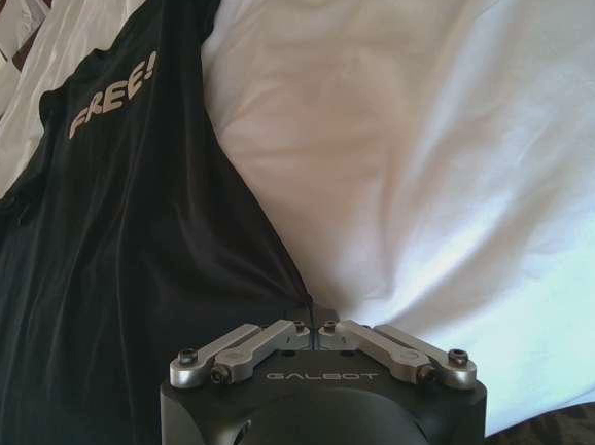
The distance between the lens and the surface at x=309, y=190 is 0.268 meters.
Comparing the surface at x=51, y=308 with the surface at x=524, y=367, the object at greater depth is the surface at x=51, y=308.
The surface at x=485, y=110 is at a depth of 0.218 meters.
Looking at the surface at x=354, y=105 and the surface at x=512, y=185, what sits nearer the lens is the surface at x=512, y=185.
